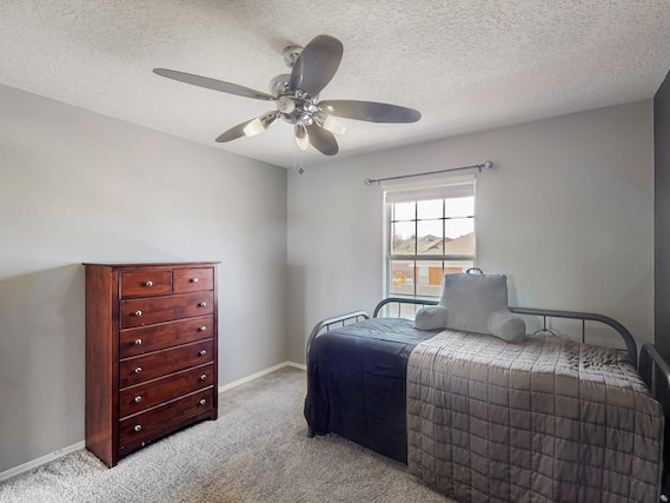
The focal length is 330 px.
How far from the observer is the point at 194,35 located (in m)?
1.58

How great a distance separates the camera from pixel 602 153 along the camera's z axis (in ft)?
7.82

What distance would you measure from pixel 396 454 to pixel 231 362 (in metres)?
1.96

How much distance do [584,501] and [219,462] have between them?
202 cm

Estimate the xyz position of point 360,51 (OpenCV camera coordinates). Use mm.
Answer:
(132, -1030, 1704)

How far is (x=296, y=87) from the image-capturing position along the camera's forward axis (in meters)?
1.46

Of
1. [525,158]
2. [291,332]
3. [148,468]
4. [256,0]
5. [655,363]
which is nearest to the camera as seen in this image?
[256,0]

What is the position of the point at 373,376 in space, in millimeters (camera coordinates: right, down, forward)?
(253, 820, 2173)

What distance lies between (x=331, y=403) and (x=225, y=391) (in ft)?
4.67

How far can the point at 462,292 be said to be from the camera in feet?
8.55

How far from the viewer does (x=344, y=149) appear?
11.0 feet

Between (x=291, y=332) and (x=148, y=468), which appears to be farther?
(x=291, y=332)

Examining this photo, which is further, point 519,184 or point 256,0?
point 519,184

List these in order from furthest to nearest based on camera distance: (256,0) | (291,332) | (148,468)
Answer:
1. (291,332)
2. (148,468)
3. (256,0)

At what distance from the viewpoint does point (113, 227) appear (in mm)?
2566

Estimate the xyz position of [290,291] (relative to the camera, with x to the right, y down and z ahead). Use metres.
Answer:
(-0.55, 0.49, 4.07)

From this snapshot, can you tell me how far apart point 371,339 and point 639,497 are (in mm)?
1428

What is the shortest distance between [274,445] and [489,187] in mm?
2628

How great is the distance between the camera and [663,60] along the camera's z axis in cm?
180

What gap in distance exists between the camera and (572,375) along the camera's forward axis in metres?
1.62

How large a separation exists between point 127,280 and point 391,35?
2.16 meters

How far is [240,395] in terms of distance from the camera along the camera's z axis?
3197 mm

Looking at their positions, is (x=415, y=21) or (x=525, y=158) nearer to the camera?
(x=415, y=21)
